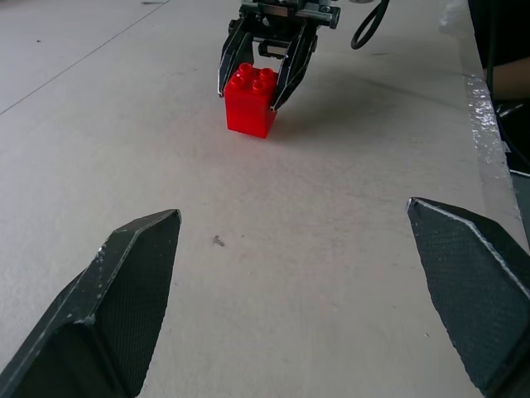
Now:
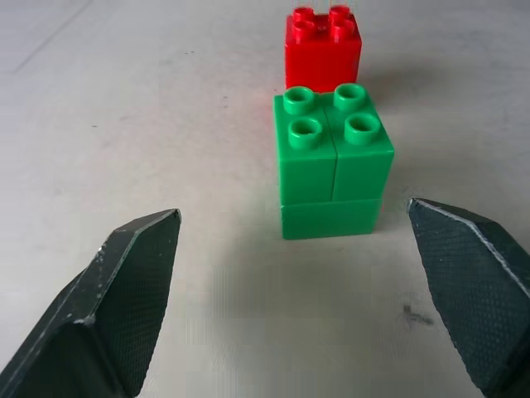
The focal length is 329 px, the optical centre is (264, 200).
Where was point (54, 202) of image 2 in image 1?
[82, 145]
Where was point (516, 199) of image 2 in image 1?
[315, 214]
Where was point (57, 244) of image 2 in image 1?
[76, 166]
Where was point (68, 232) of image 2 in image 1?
[83, 162]
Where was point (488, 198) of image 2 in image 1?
[300, 209]
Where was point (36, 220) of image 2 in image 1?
[71, 152]
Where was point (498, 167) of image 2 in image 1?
[322, 196]
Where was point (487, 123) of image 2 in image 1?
[341, 171]
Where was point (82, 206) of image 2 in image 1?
[95, 151]
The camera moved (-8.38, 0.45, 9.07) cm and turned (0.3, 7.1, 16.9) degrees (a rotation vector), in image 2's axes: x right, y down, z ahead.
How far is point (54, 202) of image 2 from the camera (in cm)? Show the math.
Same point in image 1: (82, 145)
Lens distortion: small
Corrected for the turn = (82, 145) rotated by (-0.3, -7.1, -16.9) degrees = (16, 208)
Parallax in x = 16 - 54 = -38 px
Pixels from centre = 16 - 264 = -248 px
Depth = (focal length * move right - pixels from centre * move ahead) / parallax = (329 * (-8.38) - (-248) * 9.07) / (-38) = (-2757.02 - (-2249.36)) / (-38) = -507.66 / (-38) = 13.4 cm
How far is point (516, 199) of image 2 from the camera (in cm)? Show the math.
Same point in image 1: (315, 214)
Lens distortion: small
Corrected for the turn = (315, 214) rotated by (-0.3, -7.1, -16.9) degrees = (277, 206)
Parallax in x = 277 - 516 = -239 px
Pixels from centre = 277 - 264 = 13 px
Depth = (focal length * move right - pixels from centre * move ahead) / parallax = (329 * (-8.38) - 13 * 9.07) / (-239) = (-2757.02 - 117.91) / (-239) = -2874.93 / (-239) = 12.0 cm
